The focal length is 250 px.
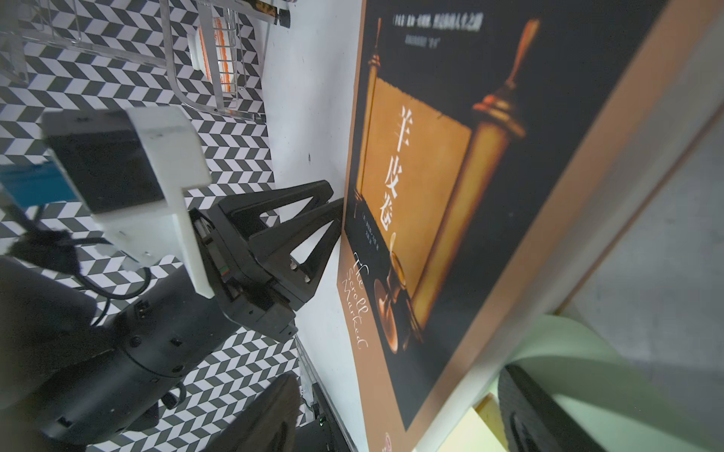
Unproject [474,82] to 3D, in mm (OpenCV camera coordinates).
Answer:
(26, -37, 66)

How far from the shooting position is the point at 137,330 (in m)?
0.15

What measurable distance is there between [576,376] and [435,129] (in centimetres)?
8.0

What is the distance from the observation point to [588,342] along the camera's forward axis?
0.07m

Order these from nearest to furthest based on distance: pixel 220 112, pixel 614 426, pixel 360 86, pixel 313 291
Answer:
pixel 614 426 < pixel 360 86 < pixel 313 291 < pixel 220 112

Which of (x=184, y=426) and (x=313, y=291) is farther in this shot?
(x=184, y=426)

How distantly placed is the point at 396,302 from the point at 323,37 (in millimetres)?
210

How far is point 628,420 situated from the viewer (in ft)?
0.21

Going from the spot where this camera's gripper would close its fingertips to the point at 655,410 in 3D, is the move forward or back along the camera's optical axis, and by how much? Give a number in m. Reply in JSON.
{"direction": "back", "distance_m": 0.035}

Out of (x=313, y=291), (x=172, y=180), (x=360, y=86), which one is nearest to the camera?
(x=172, y=180)

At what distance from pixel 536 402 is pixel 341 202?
166mm

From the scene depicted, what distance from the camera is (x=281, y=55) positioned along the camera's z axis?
0.35 m

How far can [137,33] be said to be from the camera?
0.47m

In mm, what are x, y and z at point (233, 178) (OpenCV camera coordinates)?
(-311, -113, 562)

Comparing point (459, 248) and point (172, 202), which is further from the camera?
point (172, 202)

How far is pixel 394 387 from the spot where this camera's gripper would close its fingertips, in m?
0.05

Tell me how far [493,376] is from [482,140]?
0.248ft

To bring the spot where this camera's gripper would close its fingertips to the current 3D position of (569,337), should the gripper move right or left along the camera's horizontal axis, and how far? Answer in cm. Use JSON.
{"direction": "right", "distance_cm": 5.6}

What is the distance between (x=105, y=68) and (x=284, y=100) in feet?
1.23

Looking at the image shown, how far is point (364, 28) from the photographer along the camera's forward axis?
0.423 ft

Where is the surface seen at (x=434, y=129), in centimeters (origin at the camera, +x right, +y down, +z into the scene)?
(2.0, -3.2, 8.4)

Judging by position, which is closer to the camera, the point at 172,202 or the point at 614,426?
the point at 614,426

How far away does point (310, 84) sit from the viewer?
259 mm

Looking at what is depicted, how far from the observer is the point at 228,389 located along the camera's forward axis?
22.79 inches

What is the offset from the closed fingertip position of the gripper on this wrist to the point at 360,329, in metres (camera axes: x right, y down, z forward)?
(-0.010, 0.012, 0.081)

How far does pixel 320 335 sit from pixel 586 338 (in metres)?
0.35

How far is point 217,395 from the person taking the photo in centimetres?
56.8
